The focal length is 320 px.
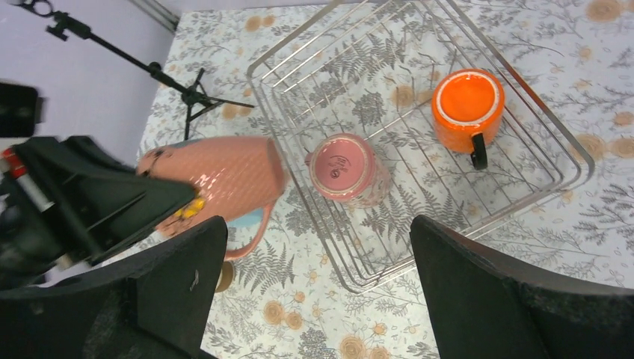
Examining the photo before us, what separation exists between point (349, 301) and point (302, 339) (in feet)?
0.343

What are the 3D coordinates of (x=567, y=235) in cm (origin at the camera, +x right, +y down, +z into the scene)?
(32.2, 6.9, 41.6)

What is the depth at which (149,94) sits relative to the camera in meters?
0.835

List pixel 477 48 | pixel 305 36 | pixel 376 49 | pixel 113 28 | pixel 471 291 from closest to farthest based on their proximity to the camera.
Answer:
1. pixel 471 291
2. pixel 477 48
3. pixel 376 49
4. pixel 305 36
5. pixel 113 28

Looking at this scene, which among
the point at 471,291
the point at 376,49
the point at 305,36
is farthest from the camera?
the point at 305,36

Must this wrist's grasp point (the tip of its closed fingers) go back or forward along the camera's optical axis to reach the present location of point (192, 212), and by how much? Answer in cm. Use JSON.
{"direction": "forward", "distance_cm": 10.1}

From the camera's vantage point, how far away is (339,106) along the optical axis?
1.910 feet

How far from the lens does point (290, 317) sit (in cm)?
54.2

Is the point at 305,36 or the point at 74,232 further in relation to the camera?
the point at 305,36

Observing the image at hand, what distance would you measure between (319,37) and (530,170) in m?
0.436

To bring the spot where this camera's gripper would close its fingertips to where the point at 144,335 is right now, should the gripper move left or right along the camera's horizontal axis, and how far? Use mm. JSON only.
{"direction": "left", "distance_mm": 43}

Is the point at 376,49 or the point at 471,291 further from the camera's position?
the point at 376,49

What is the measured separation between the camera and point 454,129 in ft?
1.278

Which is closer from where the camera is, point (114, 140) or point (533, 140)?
point (533, 140)

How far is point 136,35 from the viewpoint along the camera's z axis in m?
0.776

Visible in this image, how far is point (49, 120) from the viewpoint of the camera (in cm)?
64.9

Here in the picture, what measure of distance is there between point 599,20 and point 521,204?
0.289 m

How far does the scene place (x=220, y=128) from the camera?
68.3 cm

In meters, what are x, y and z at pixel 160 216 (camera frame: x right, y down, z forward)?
(-0.120, 0.025, 0.241)

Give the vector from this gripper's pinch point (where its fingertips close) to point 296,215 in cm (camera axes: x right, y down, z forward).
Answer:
(-4.1, 3.8, 42.5)

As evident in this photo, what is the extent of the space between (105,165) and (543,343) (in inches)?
11.56

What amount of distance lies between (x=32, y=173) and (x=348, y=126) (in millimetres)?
436

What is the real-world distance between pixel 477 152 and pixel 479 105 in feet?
0.185

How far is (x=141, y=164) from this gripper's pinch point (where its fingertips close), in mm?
181

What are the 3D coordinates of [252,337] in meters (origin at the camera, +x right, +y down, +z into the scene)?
(-0.118, 0.270, 0.562)

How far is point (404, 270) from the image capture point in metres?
0.486

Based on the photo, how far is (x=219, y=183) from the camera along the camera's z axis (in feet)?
0.819
